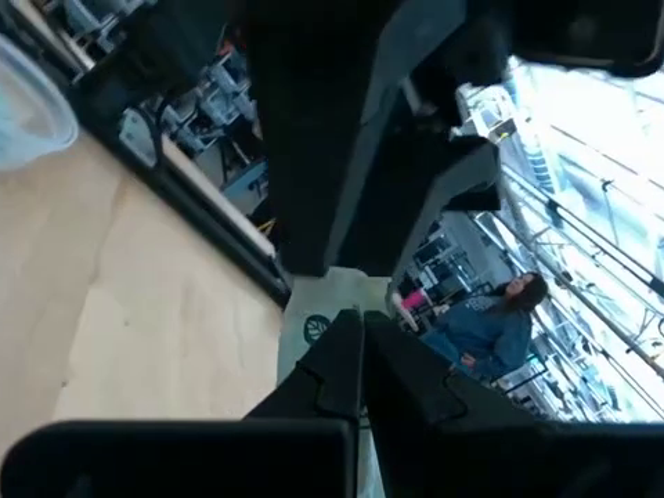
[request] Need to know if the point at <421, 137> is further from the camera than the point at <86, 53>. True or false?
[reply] false
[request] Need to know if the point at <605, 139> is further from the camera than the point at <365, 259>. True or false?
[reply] true
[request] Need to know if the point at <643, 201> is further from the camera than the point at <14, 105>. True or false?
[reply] true
